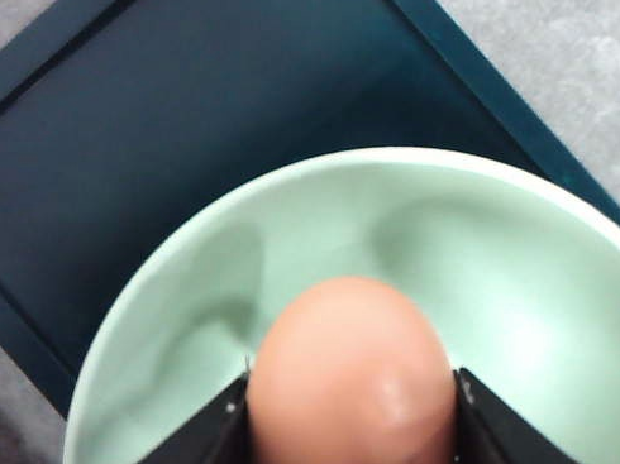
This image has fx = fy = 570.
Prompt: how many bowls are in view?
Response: There is one bowl.

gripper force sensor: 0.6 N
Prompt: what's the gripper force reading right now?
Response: The gripper force reads 0.6 N.

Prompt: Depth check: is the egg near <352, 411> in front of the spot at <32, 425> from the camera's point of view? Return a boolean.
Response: True

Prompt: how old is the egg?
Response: Can't tell the egg's age from a photo.

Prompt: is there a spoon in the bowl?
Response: No, no spoon there.

